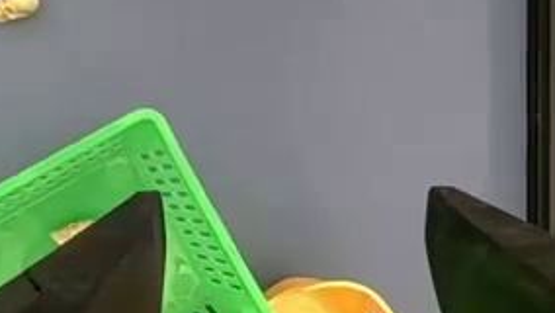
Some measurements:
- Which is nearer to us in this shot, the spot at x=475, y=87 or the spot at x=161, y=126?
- The spot at x=161, y=126
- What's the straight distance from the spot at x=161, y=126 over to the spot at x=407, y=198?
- 16.0 centimeters
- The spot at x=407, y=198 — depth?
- 36.3 centimeters
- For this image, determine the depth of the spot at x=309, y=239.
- 34.5 centimeters
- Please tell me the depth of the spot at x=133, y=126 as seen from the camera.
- 26.4 centimeters
